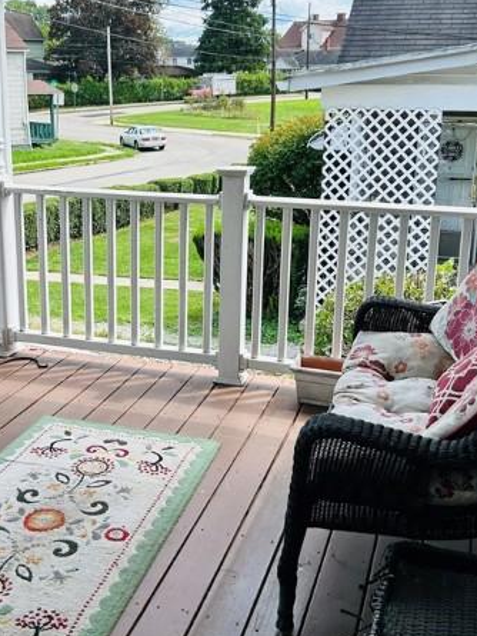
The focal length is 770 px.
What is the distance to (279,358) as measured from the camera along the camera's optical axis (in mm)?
3846

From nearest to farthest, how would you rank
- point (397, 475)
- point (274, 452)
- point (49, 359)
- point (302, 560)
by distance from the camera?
point (397, 475) → point (302, 560) → point (274, 452) → point (49, 359)

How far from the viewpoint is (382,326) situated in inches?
120

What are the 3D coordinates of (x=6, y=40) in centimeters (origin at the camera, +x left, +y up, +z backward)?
(127, 152, -412)

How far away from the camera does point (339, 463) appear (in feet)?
6.63

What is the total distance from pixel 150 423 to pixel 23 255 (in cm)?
137

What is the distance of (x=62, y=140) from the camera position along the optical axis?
456 cm

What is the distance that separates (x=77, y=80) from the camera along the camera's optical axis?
190 inches

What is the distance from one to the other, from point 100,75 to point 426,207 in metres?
2.51

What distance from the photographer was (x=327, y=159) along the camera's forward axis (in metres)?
6.09

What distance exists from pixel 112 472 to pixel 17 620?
86cm

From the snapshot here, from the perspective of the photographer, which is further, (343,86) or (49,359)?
(343,86)

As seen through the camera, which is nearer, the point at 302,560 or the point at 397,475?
the point at 397,475

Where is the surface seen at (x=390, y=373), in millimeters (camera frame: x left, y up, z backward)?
(-518, -189, -2718)

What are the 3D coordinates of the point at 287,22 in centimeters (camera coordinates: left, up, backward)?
(-35, 214, -556)

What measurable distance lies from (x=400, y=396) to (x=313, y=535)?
0.55 meters

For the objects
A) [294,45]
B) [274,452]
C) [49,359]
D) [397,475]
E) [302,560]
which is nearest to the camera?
[397,475]

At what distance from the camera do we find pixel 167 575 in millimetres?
2354

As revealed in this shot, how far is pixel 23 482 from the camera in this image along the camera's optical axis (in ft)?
9.19

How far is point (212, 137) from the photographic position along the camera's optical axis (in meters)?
5.21

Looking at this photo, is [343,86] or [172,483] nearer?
[172,483]

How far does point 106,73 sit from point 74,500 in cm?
320

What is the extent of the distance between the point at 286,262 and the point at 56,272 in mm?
2831
